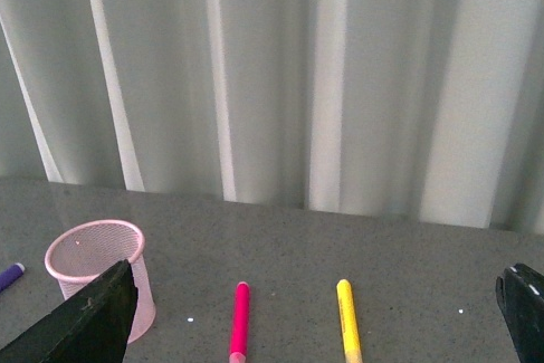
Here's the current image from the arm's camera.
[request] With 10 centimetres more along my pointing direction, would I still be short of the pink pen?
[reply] Yes
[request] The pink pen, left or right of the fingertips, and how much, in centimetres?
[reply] 4.2 left
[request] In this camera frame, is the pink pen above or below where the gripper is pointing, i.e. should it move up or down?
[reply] down
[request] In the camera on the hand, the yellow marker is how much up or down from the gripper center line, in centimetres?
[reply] 28.7 down
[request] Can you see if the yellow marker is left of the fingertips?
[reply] No
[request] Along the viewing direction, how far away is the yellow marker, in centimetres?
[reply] 44.7
